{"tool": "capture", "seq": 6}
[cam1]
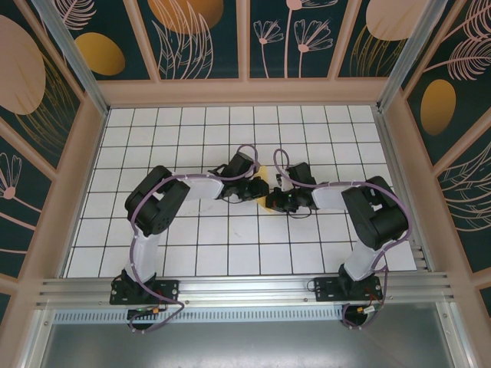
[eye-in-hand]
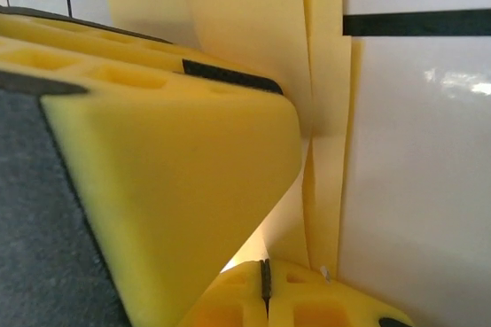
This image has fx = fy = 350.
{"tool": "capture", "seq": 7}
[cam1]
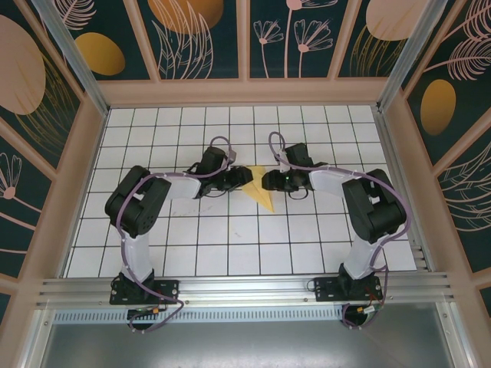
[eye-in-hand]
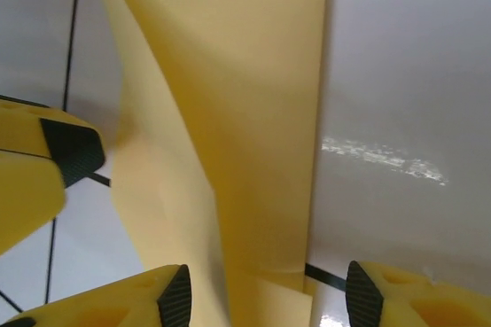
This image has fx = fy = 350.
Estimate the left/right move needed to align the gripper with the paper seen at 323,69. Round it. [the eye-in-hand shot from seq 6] right: 0.01 meters
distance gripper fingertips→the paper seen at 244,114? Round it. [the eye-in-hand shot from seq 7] 0.06 meters
